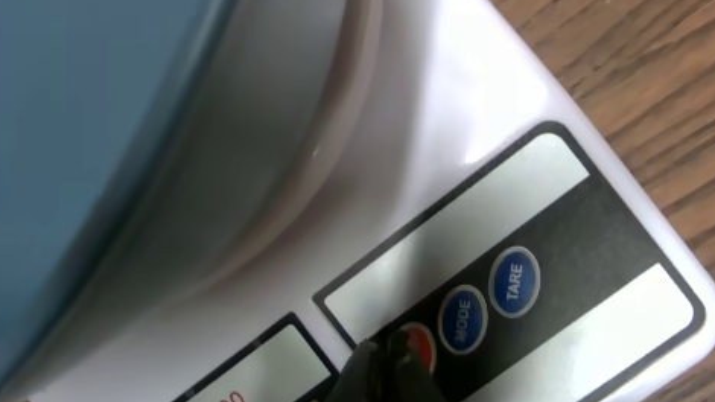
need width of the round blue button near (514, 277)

1 centimetre

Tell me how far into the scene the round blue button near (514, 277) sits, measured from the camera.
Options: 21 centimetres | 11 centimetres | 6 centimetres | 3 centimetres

11 centimetres

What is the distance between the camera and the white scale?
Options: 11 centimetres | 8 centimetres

11 centimetres

